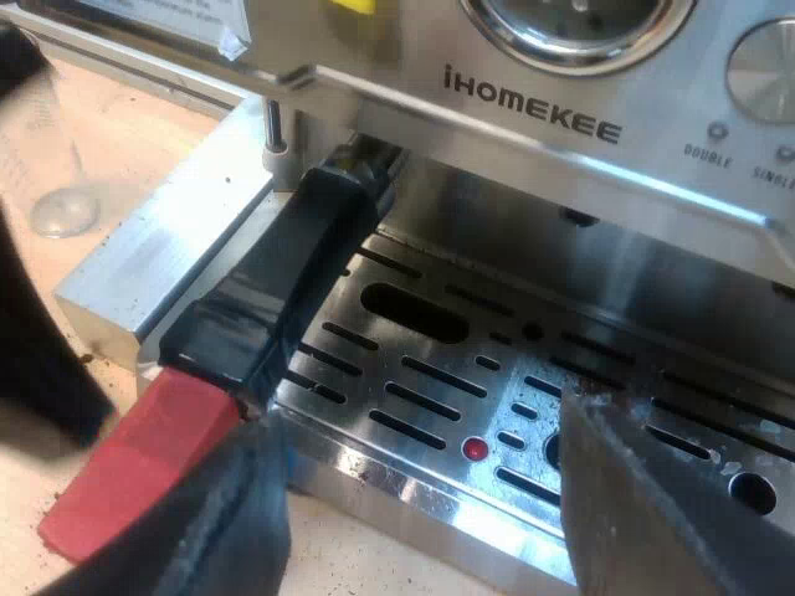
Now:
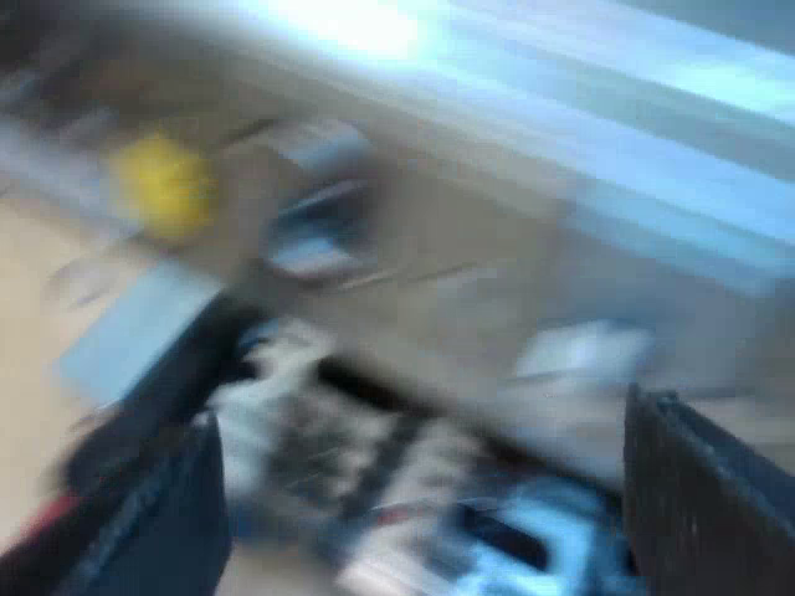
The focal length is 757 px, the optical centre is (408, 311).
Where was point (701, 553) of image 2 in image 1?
on the gripper
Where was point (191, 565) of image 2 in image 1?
on the gripper
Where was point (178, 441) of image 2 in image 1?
on the gripper
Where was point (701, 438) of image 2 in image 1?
on the gripper
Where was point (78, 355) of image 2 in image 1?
[111, 267]
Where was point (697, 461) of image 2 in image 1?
on the gripper
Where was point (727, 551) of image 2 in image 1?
on the gripper
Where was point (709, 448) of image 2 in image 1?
on the gripper
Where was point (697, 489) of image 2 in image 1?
on the gripper
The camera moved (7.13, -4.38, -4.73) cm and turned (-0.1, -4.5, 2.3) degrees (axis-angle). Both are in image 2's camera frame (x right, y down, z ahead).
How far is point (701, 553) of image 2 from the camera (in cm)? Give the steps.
Same point in image 1: it moves with the camera, so can't triangulate
Estimated depth: about 9.0 cm
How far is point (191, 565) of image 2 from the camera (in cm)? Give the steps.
Same point in image 1: it moves with the camera, so can't triangulate
Estimated depth: about 9.6 cm
